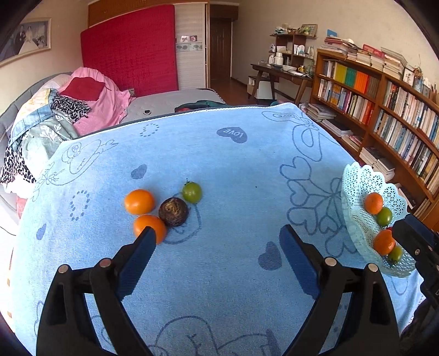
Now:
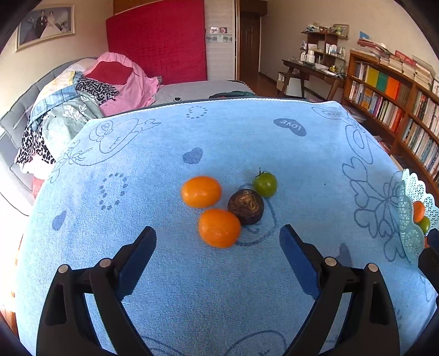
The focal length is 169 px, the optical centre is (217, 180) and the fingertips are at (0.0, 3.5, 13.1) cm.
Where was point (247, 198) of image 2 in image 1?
[170, 205]
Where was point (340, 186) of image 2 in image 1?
[274, 187]
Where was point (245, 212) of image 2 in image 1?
[169, 217]
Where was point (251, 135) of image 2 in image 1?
[192, 148]
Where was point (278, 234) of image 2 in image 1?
[201, 234]
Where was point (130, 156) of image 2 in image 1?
[92, 175]
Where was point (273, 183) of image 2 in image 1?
[198, 191]
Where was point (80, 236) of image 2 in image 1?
[57, 242]
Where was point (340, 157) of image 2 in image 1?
[280, 158]
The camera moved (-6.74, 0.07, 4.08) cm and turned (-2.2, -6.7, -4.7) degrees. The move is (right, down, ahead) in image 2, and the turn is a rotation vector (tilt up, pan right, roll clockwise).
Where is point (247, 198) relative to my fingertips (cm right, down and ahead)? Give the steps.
Same point in image 1: (170, 205)
Lens distortion: small
With the camera's turn undone = (170, 205) rotated by (2.2, 6.7, 4.7) degrees = (189, 195)
Shift in x = 189 - 247 = -58 px
Pixels from centre = 189 - 217 = -28 px
Depth = (focal length × move right - pixels from centre × move ahead) / shift = (169 × (-6.74) - (-28) × 4.08) / (-58) = (-1139.06 - (-114.24)) / (-58) = -1024.82 / (-58) = 17.7 cm
Right of the camera = (x - centre x) × depth / focal length = (247 - 217) × 17.7 / 169 = 3.1 cm
Down from the camera = (y - centre y) × depth / focal length = (198 - 180) × 17.7 / 169 = 1.9 cm
Offset = (right, down, depth) - fingertips = (3.1, 1.9, 17.7) - (0.0, 3.5, 13.1) = (3.1, -1.6, 4.6) cm
Would closing now pinch that exact spot? no
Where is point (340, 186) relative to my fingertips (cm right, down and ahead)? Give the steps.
Same point in image 1: (274, 187)
Lens distortion: too large to triangulate
Depth by eye ≈ 20.9 cm
Right of the camera ≈ 18.7 cm
Down from the camera ≈ 0.9 cm
Offset = (right, down, depth) - fingertips = (18.7, 0.9, 20.9) - (0.0, 3.5, 13.1) = (18.7, -2.6, 7.8) cm
Would closing now pinch that exact spot? no
